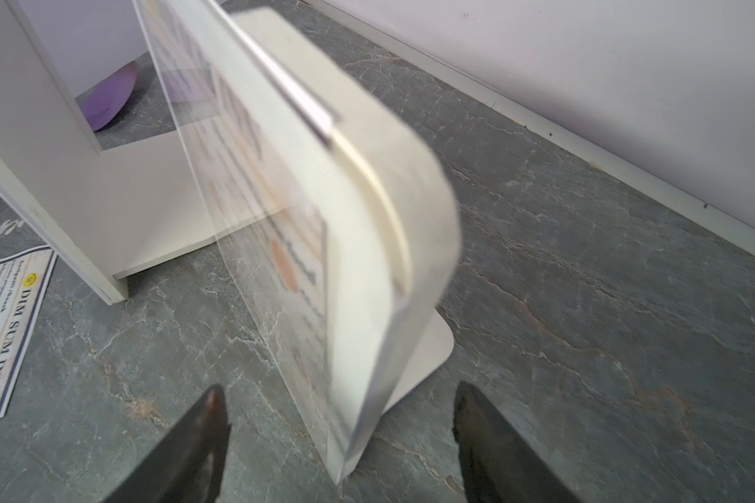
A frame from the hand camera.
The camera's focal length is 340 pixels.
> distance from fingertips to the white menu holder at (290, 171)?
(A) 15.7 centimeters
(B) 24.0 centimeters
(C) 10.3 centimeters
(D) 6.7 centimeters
(D)
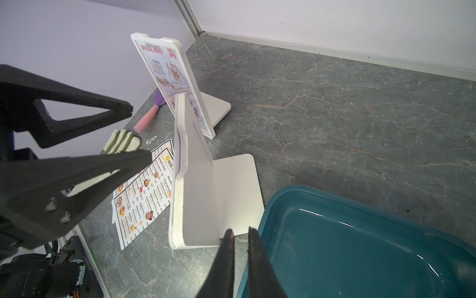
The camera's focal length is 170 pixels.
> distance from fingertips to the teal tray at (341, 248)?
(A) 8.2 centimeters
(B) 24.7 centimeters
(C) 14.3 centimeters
(B)
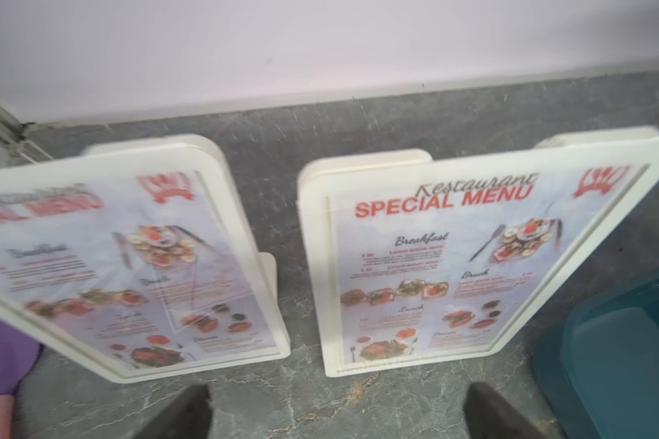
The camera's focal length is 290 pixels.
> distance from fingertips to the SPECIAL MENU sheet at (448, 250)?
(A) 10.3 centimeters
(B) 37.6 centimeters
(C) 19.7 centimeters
(A)
